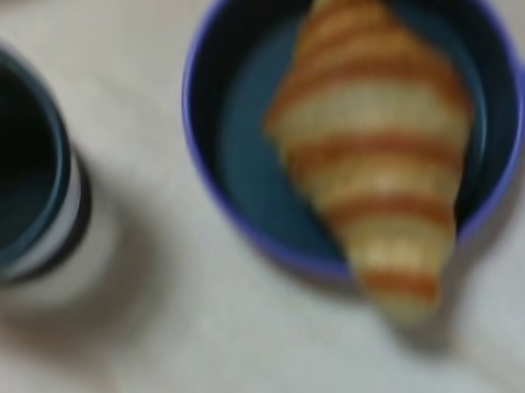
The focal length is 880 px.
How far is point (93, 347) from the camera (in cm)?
39.3
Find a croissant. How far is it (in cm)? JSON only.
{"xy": [369, 115], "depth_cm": 33.2}
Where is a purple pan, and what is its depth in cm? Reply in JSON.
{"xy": [245, 38], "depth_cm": 38.6}
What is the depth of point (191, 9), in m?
0.40
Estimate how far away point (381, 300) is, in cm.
34.7
